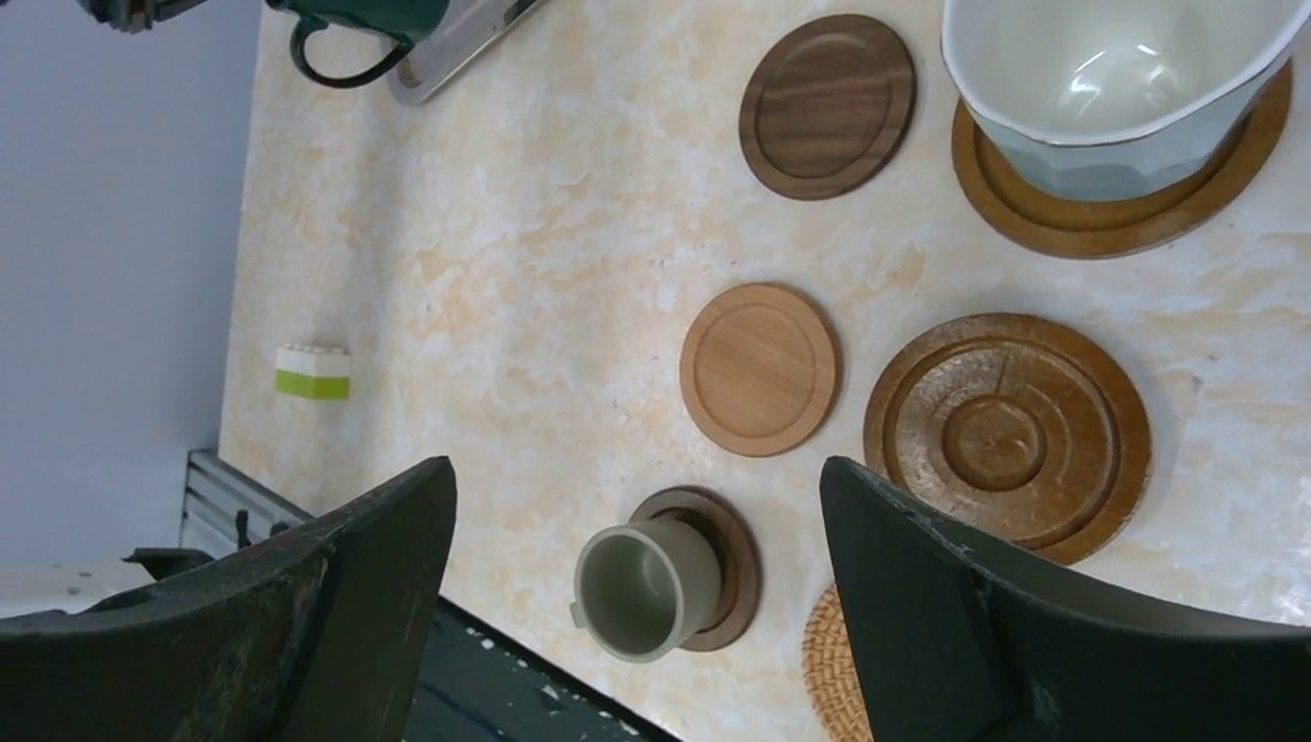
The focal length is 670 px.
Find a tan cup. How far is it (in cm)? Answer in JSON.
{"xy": [648, 586], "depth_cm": 37.1}
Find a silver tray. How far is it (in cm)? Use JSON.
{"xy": [416, 73], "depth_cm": 51.6}
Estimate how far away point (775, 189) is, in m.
0.341
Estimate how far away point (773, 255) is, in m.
0.348
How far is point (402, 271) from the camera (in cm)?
52.9
